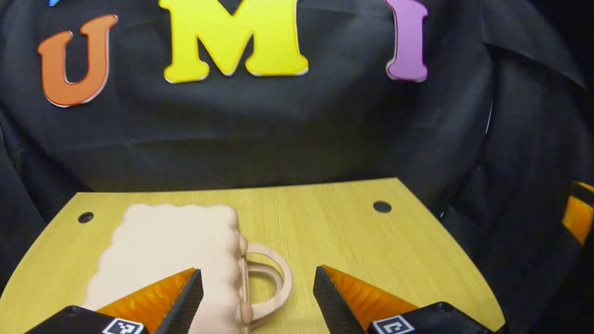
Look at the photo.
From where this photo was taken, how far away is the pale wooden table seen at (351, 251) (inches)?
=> roughly 17.0 inches
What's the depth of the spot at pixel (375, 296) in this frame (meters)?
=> roughly 0.102 meters
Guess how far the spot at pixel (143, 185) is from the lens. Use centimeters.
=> roughly 55.2 centimeters
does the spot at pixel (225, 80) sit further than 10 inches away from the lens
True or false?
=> true
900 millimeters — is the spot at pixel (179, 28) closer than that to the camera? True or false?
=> true
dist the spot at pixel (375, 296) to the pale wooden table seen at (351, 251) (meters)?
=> roughly 0.355 meters
